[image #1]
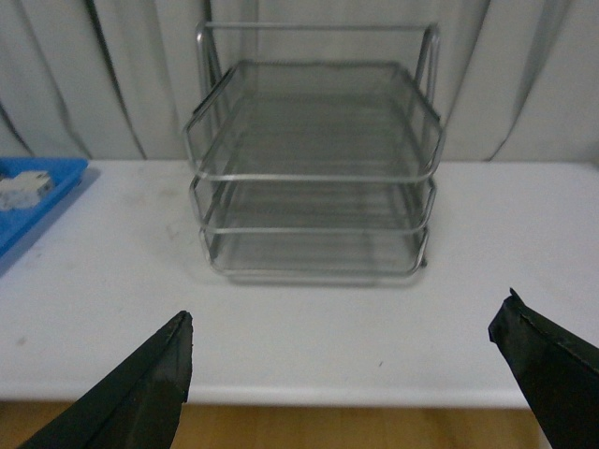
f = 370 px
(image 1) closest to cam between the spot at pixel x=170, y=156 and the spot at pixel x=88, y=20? The spot at pixel x=88, y=20 is nearer.
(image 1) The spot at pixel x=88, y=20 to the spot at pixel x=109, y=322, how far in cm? Approximately 45.7 centimetres.
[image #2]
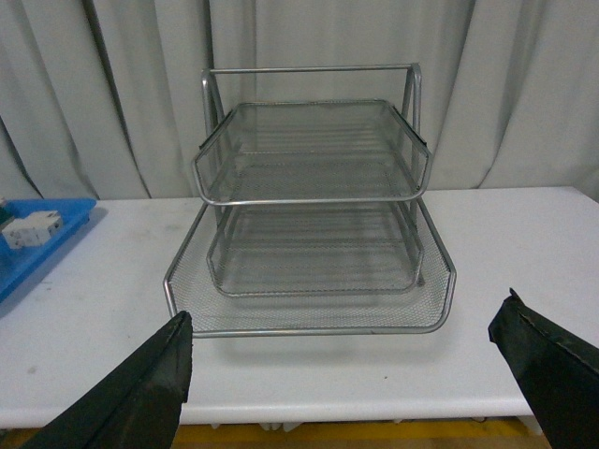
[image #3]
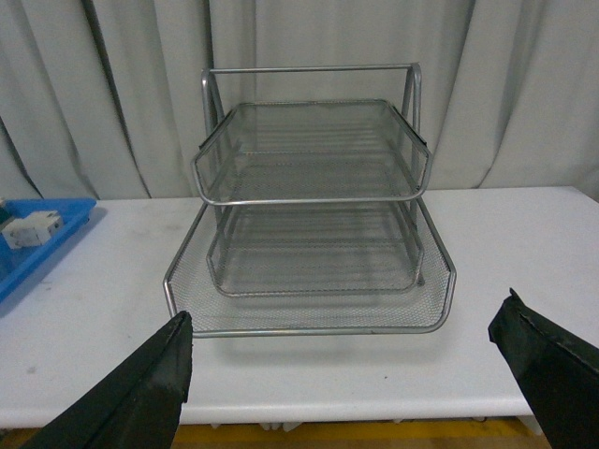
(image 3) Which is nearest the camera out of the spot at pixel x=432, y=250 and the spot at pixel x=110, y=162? The spot at pixel x=432, y=250 is nearer.
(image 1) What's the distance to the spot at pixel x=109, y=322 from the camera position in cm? About 42.7 centimetres.
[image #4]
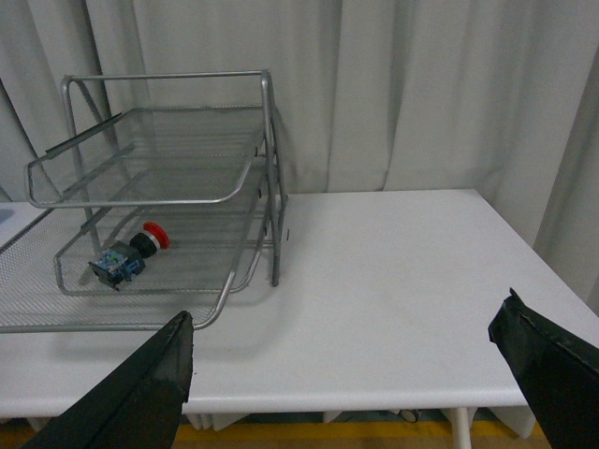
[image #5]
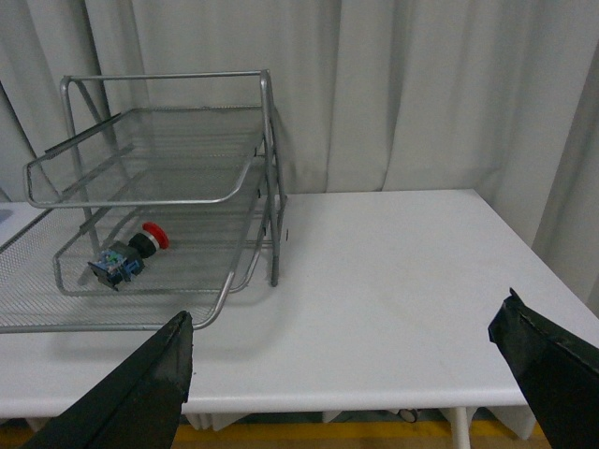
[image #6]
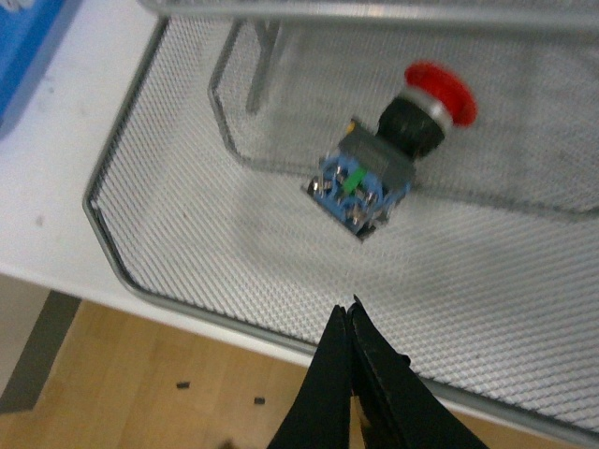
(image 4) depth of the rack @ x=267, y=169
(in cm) It's 53.4 centimetres away.
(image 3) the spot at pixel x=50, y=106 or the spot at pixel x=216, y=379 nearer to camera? Closer: the spot at pixel x=216, y=379
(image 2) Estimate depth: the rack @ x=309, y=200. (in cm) I'd say 38.6 centimetres.
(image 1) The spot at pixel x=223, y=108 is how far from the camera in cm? Roughly 51.4 centimetres.
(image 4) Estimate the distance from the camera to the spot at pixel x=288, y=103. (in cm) Around 66.3 centimetres.
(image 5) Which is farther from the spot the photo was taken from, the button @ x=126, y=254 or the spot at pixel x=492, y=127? The spot at pixel x=492, y=127, it's more distant.
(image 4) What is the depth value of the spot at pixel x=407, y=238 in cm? Estimated at 62.5 centimetres.
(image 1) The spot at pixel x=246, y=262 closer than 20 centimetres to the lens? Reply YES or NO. NO
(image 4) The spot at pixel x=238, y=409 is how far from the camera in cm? It's 37.1 centimetres away.
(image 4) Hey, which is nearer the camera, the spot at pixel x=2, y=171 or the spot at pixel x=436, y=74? The spot at pixel x=436, y=74 is the nearer one.
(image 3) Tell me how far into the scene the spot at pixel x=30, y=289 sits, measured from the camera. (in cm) About 53.5 centimetres.
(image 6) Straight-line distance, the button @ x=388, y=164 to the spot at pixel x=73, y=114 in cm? ~32.8 centimetres
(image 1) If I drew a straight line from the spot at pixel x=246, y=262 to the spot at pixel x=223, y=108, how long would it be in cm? I get 21.4 centimetres.
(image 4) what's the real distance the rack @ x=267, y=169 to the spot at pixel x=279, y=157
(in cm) Around 14.5 centimetres, point to point.
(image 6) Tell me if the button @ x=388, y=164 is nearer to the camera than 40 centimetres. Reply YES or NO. YES
